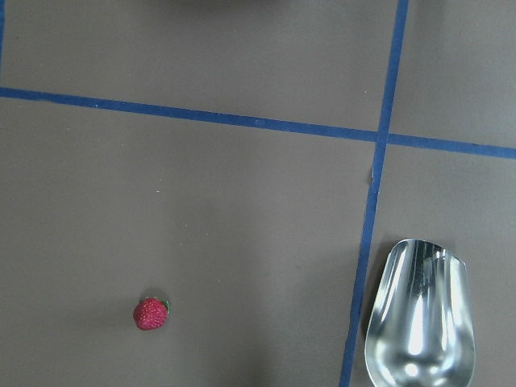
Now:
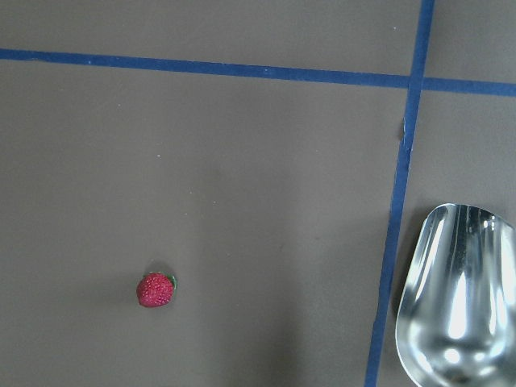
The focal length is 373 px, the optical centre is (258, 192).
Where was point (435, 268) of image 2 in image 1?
[398, 293]
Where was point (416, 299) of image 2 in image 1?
[382, 321]
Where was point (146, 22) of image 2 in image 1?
[151, 74]
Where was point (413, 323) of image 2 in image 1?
[379, 342]
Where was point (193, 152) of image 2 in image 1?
[190, 189]
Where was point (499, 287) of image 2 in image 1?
[449, 310]
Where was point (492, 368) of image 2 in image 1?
[444, 380]
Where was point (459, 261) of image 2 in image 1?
[417, 288]
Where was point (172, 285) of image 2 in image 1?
[166, 309]
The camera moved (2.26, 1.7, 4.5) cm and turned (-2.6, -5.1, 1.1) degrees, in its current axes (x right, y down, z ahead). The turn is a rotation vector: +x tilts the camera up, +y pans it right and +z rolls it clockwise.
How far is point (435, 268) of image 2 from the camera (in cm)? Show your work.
Match in image 1: (398, 293)
Lens distortion: small
With the camera's turn undone = (398, 293) rotated by (2.6, 5.1, -1.1) degrees = (437, 275)
Parallax in y = 275 - 268 = 7 px, too small to triangulate
Estimated depth ≈ 30.3 cm
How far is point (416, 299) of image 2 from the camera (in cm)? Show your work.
Match in image 1: (382, 321)
Lens distortion: small
With the camera's turn undone = (382, 321) rotated by (2.6, 5.1, -1.1) degrees = (420, 304)
Parallax in y = 304 - 299 = 5 px, too small to triangulate
Estimated depth ≈ 30.6 cm
